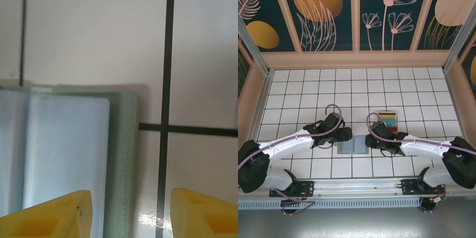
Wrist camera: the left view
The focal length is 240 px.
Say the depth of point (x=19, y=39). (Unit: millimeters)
~162 mm

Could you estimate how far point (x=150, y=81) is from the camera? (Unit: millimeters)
~125 mm

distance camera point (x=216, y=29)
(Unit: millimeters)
~111 mm

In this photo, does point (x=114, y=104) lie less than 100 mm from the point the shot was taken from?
No

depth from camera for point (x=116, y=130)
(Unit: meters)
~0.13 m

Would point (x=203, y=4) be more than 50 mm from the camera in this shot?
Yes

